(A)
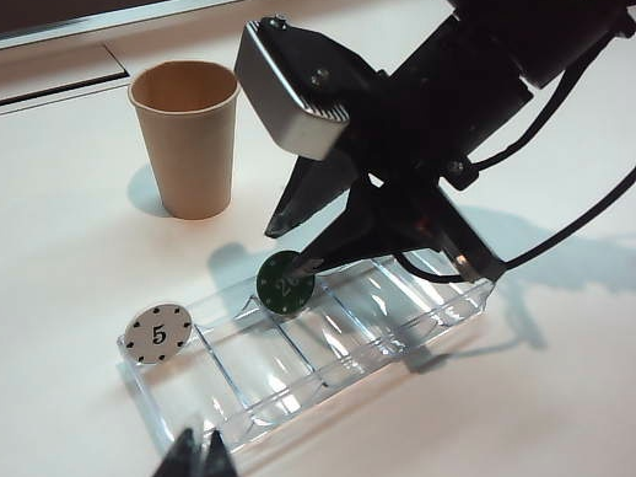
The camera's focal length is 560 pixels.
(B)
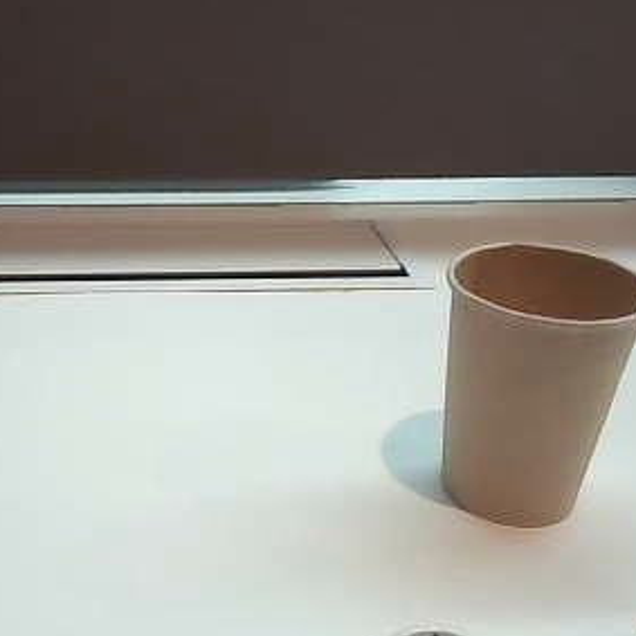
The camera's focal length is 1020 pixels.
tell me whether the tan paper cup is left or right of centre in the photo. right
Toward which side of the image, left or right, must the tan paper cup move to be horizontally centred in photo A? right
